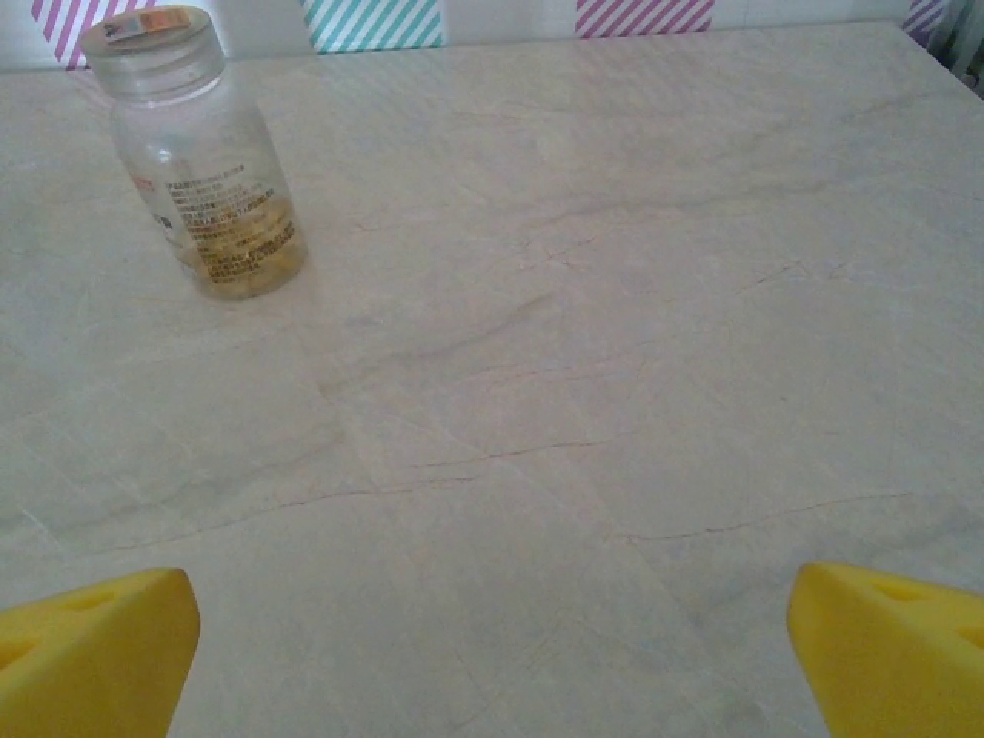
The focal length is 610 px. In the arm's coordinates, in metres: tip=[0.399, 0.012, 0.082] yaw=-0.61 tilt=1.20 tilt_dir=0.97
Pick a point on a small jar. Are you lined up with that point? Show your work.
Small jar: pixel (192, 142)
Spot straight below the gripper: (504, 712)
Gap right in the picture ≈ -0.099 m
Gap up in the picture ≈ 0.155 m
Picture right, in the arm's axes = (cos(yaw), sin(yaw)) = (cos(-0.61), sin(-0.61)) = (0.820, -0.573)
Picture up, in the arm's axes = (-sin(yaw), cos(yaw)) = (0.573, 0.820)
Move = gap right × picture right + gap up × picture up = -0.099 × (0.820, -0.573) + 0.155 × (0.573, 0.820) = (0.008, 0.184) m
New position = tip + move = (0.399, 0.012) + (0.008, 0.184) = (0.407, 0.196) m
Distance to move = √(0.008² + 0.184²) = 0.184 m
Lined up (within 0.02 m)? 0.184 ≥ 0.02, so no
